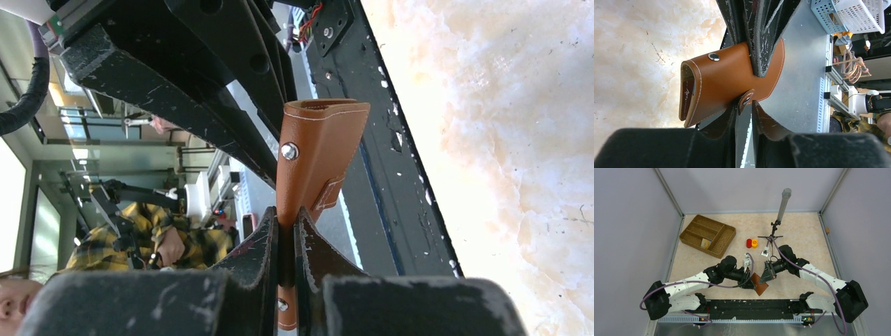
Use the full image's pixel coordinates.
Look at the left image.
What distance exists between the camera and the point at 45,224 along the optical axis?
14.516ft

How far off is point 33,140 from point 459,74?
544.7 centimetres

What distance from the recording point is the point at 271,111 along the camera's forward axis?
0.141m

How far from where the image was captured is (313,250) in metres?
0.090

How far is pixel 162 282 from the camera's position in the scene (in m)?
0.033

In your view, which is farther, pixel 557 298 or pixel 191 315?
pixel 557 298

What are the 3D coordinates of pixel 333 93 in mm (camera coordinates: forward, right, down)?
(390, 47, -99)

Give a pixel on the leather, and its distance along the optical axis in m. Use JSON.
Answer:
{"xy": [316, 140], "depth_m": 0.109}

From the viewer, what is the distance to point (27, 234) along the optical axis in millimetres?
4051

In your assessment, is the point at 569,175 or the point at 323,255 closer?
the point at 323,255

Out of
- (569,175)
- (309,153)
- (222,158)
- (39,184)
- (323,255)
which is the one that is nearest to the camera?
(323,255)

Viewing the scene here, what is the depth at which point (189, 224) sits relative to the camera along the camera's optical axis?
1.013 meters

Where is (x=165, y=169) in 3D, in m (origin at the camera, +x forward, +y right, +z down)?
(4.946, -2.154, -0.006)

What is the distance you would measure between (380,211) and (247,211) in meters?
0.440

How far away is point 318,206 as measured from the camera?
0.466ft

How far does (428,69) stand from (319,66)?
0.180 meters

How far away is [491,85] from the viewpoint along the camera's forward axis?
22.1 centimetres

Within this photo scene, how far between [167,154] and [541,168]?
17.082 feet
